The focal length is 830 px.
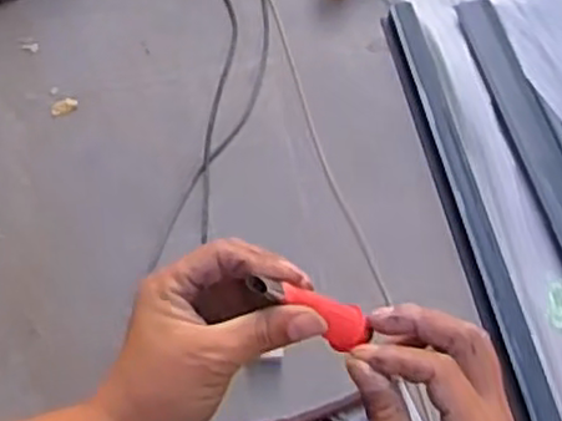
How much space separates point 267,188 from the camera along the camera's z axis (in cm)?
178.0

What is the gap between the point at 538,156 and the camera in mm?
1839

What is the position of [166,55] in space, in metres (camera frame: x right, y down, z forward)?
(-0.270, -0.365, 1.926)

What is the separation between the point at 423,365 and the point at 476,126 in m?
1.485

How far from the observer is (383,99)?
6.281 feet

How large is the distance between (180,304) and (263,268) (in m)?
0.051

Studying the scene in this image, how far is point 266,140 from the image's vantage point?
1.819 metres

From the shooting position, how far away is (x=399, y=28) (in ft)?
6.363

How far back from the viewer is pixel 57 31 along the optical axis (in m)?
1.933

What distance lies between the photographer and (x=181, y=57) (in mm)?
1922

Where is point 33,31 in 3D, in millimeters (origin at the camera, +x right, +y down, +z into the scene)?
(-591, -426, 1919)

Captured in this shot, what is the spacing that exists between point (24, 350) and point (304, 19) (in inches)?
38.82

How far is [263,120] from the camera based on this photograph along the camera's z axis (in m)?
1.844

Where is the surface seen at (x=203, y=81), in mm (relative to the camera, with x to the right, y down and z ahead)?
(-178, -297, 1893)

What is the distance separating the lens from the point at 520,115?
6.109ft

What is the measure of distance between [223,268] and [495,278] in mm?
1334

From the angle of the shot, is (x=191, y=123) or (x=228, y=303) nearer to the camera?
(x=228, y=303)

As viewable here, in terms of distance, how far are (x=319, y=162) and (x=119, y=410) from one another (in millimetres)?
1382

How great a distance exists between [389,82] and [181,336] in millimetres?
1521
